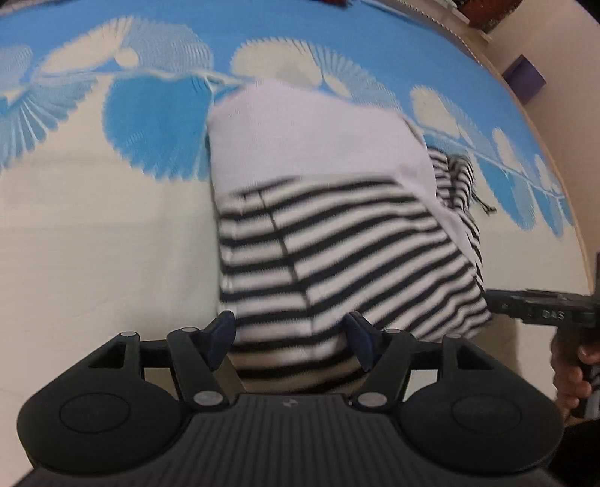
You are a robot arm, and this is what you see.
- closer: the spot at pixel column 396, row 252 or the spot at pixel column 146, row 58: spot at pixel column 396, row 252
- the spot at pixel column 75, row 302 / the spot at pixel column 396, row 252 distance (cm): 24.5
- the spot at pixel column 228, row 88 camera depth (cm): 28.9
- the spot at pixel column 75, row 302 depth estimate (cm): 16.9
